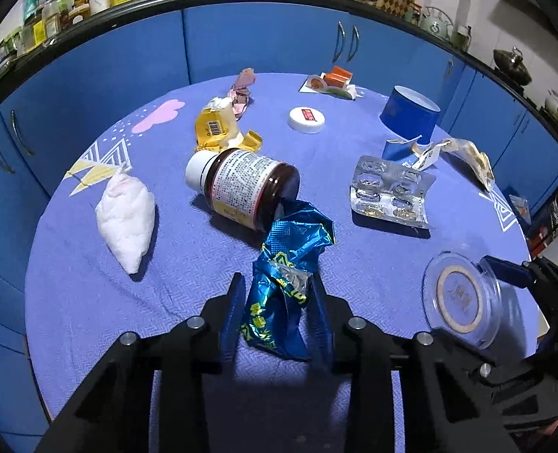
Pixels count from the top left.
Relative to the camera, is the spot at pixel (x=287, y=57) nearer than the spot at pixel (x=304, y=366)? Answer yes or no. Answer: no
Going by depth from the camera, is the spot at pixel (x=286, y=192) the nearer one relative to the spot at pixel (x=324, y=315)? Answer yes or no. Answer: no
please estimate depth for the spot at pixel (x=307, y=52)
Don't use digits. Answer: three hundred ninety-three millimetres
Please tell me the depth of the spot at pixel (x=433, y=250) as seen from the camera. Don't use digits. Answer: one hundred fifty-two millimetres
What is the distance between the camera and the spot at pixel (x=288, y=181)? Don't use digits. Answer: one hundred twenty-five millimetres
